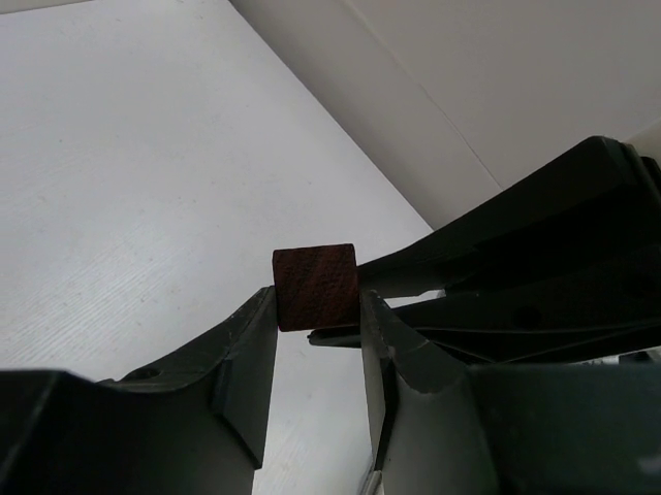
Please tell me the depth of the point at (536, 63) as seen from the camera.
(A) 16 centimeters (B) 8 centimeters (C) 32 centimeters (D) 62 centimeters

(D) 62 centimeters

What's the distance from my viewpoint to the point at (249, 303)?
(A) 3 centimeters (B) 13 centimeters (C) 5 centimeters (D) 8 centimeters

(B) 13 centimeters

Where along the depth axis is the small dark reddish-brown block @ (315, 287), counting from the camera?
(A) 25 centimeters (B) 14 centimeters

(B) 14 centimeters

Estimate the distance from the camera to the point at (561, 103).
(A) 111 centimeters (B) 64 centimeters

(B) 64 centimeters

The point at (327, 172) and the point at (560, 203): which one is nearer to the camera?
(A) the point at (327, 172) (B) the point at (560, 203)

(B) the point at (560, 203)

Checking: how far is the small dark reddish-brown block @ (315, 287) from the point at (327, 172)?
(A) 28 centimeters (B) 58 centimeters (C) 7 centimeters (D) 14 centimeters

(B) 58 centimeters

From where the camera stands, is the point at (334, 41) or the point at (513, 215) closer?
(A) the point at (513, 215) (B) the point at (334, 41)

(A) the point at (513, 215)

